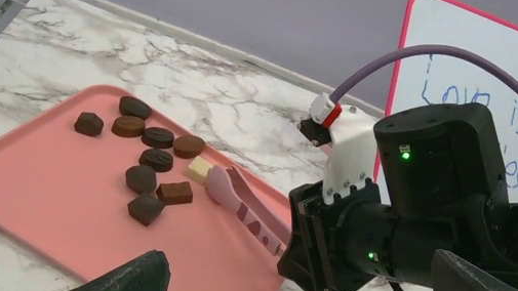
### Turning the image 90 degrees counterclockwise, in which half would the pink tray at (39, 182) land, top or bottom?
Bottom

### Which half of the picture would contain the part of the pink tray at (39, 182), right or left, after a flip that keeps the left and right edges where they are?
Left

